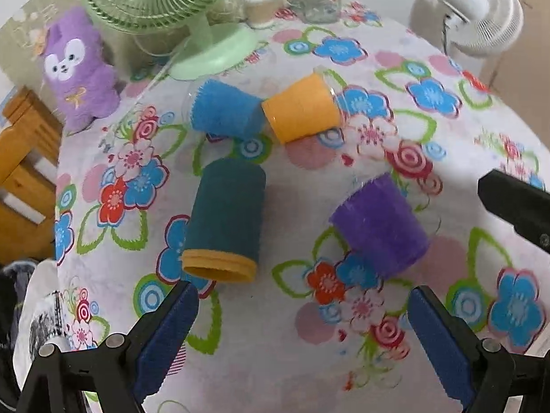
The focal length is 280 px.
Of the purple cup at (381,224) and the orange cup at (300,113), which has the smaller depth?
the purple cup
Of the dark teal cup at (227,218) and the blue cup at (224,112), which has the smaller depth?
the dark teal cup
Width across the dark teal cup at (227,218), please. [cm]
6.5 centimetres
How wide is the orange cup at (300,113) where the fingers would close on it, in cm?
7.4 centimetres
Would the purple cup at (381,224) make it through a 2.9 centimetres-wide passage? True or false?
false
